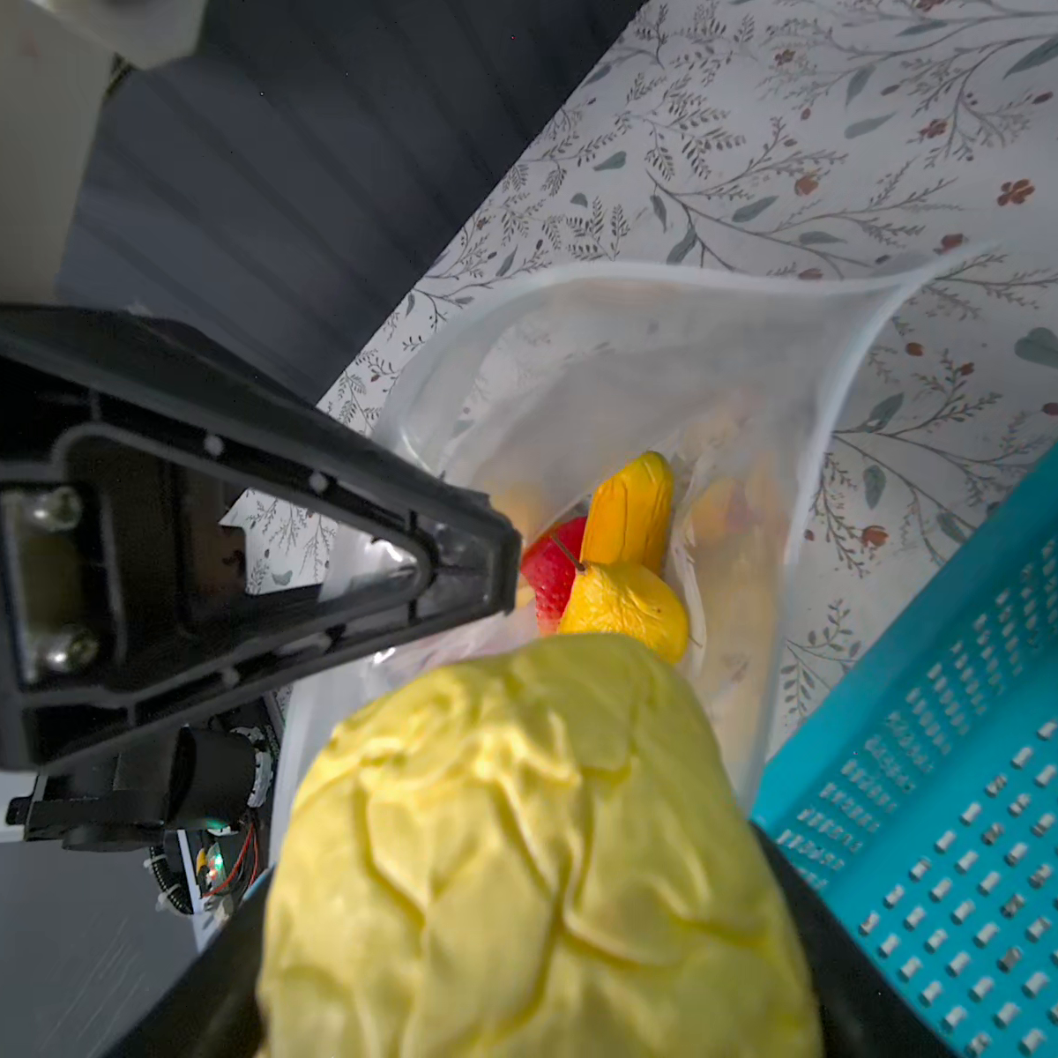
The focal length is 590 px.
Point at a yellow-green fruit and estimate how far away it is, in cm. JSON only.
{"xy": [525, 894], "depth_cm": 5.3}
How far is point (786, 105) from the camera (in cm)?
43.4
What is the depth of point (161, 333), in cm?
10.0
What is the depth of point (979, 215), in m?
0.337
